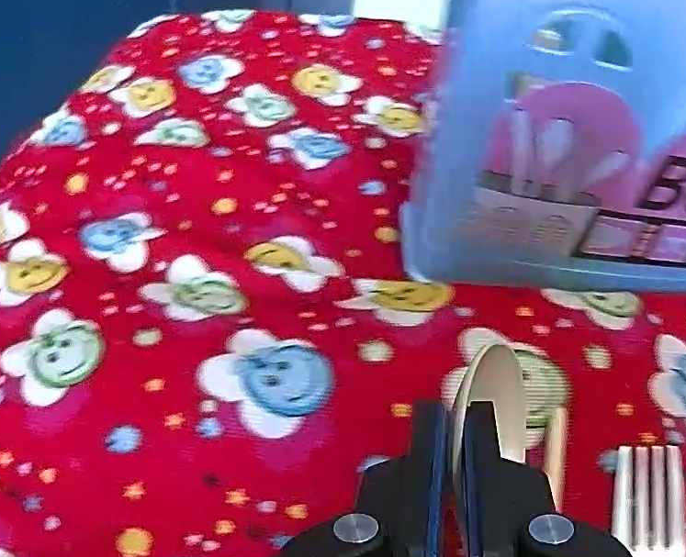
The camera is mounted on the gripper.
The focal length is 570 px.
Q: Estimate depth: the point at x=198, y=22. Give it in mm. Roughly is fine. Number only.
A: 381
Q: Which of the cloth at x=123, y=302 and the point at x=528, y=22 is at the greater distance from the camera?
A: cloth at x=123, y=302
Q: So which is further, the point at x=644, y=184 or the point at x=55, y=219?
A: point at x=55, y=219
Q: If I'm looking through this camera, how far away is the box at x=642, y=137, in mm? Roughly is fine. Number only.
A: 159
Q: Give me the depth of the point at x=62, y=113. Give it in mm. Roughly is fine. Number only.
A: 297
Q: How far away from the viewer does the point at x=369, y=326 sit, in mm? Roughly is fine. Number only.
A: 183
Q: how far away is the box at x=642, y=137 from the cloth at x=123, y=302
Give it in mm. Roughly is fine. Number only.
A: 185
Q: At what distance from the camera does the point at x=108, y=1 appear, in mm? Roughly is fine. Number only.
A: 575
